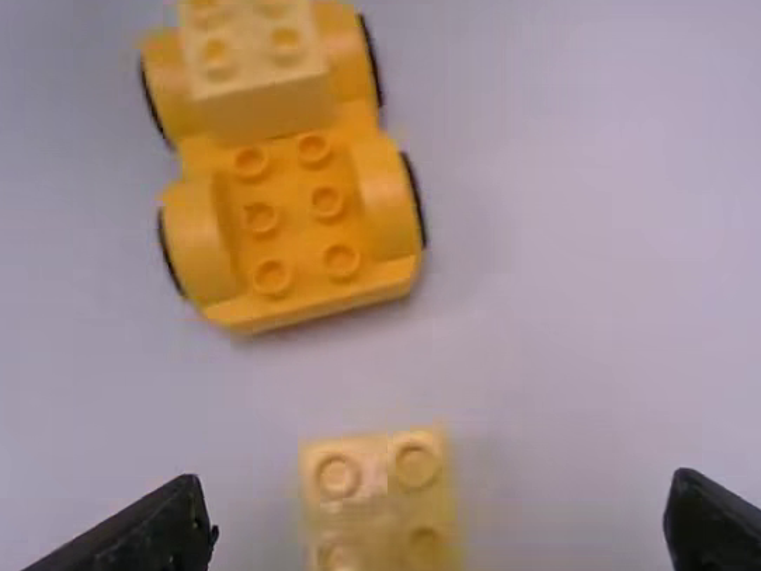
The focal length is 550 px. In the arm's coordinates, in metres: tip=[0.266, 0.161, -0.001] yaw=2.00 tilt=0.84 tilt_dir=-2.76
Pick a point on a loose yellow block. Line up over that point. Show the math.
Loose yellow block: pixel (386, 533)
Where the gripper would land: (434, 507)
Offset right in the picture ≈ -0.010 m
Offset up in the picture ≈ -0.005 m
Picture right, in the arm's axes = (cos(yaw), sin(yaw)) = (cos(2.00), sin(2.00)) = (-0.416, 0.909)
Picture up, in the arm's axes = (-sin(yaw), cos(yaw)) = (-0.909, -0.416)
Move = offset right · picture right + offset up · picture up = -0.010 · (-0.416, 0.909) + (-0.005) · (-0.909, -0.416) = (0.009, -0.007) m
New position = tip + move = (0.266, 0.161) + (0.009, -0.007) = (0.275, 0.154) m
Distance to move = √(0.009² + (-0.007)²) = 0.011 m
Lined up to begin with (within 0.02 m)? 0.011 < 0.02, so yes
